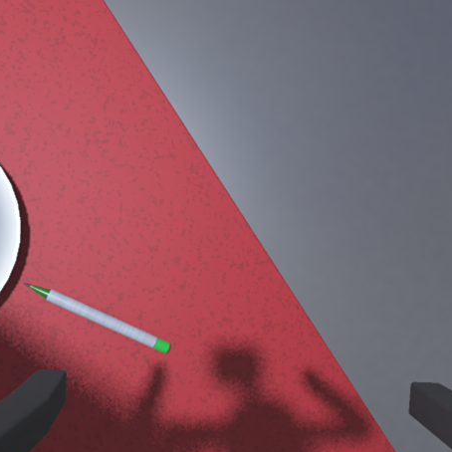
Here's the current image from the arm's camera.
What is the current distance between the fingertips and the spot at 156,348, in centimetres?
23

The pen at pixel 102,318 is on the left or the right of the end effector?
left

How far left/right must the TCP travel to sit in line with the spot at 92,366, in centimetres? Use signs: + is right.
-9

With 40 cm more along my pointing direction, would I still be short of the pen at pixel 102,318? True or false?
false

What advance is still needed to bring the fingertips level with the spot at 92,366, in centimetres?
21

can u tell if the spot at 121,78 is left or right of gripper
left

